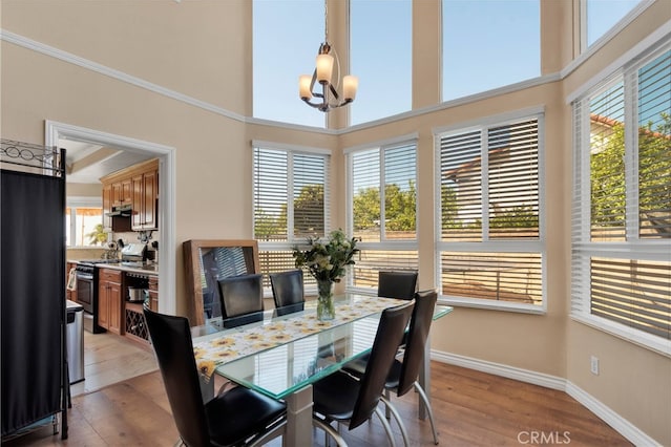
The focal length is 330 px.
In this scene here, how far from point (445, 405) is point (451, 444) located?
0.53 meters

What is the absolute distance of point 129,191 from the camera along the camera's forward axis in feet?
16.3

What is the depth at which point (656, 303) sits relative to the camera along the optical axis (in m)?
2.10

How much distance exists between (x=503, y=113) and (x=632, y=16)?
1174 mm

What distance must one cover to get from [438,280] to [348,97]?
7.36 feet

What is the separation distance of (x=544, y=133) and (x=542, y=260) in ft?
3.93

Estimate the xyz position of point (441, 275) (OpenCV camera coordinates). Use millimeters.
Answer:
(1190, 582, 3673)

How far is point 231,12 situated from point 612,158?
4.19m

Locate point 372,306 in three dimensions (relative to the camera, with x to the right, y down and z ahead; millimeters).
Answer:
(314, 712, 2796)

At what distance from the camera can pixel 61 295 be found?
2244 millimetres

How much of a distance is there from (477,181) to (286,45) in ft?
10.3

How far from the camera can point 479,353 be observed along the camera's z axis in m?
3.37

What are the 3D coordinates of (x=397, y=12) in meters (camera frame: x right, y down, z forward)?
(0.79, -2.70, 4.18)

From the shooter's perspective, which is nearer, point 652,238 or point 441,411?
point 652,238

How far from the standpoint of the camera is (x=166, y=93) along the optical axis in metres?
3.31

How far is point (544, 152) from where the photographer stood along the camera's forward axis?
3.08 meters

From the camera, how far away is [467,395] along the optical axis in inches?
113

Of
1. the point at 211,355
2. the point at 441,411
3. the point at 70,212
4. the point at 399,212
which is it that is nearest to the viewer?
the point at 211,355

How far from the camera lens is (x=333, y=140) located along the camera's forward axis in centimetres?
461

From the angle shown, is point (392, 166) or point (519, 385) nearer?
point (519, 385)

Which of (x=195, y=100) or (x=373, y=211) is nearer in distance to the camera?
(x=195, y=100)

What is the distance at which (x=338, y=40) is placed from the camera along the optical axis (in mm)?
4687

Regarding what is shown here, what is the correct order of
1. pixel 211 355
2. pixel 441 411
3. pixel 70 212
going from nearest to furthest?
pixel 211 355, pixel 441 411, pixel 70 212
